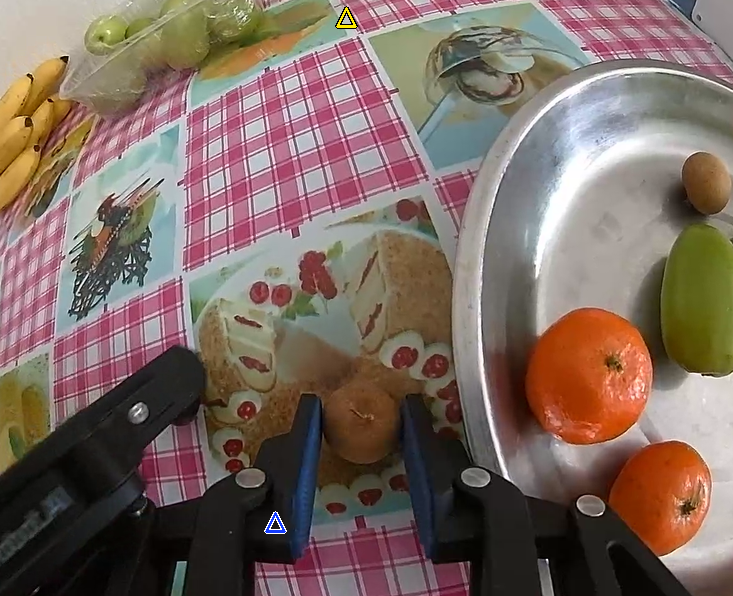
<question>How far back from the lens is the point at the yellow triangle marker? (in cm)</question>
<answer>21.2 centimetres</answer>
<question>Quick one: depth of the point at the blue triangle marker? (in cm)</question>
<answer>6.6 centimetres</answer>
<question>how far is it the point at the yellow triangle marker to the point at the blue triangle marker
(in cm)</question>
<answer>27.8 centimetres</answer>
